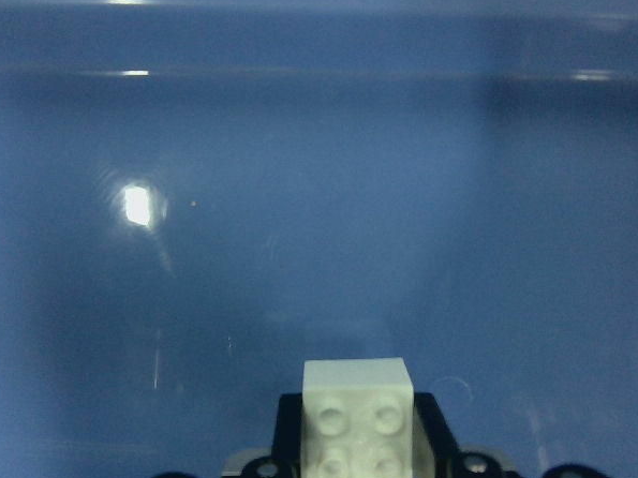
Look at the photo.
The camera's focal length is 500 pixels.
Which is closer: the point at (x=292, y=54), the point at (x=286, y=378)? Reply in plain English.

The point at (x=292, y=54), it seems.

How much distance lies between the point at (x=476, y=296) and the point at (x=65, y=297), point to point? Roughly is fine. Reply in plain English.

That's roughly 14 centimetres.

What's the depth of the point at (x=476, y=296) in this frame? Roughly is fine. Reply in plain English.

17 centimetres.

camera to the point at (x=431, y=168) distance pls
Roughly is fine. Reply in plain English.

16 centimetres.

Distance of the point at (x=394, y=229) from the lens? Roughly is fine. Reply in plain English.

16 centimetres.

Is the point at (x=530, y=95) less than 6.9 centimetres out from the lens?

No

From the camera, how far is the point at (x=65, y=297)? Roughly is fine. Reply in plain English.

About 16 centimetres.

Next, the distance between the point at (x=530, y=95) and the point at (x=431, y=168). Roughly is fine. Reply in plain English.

They're about 4 centimetres apart.

